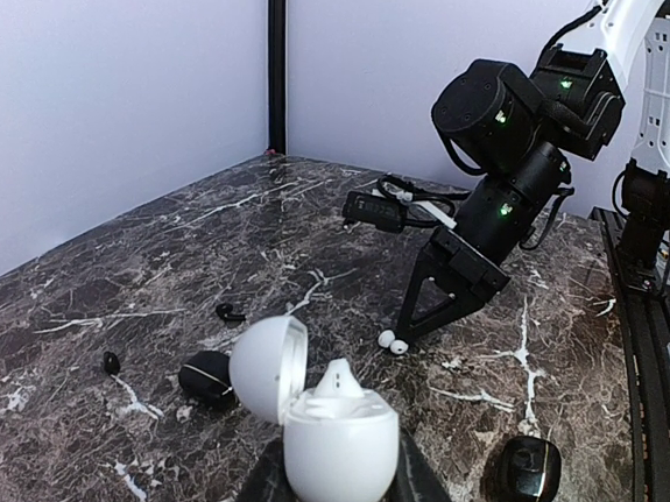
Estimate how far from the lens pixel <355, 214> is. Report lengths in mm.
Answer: It's 326 mm away.
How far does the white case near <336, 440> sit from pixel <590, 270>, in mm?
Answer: ~516 mm
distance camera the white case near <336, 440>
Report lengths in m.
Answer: The white case near <336, 440> sits about 0.067 m away.
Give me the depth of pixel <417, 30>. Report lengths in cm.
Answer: Close to 69.0 cm.
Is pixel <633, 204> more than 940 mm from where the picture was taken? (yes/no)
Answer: no
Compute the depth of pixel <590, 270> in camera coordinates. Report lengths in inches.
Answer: That's 18.0 in.
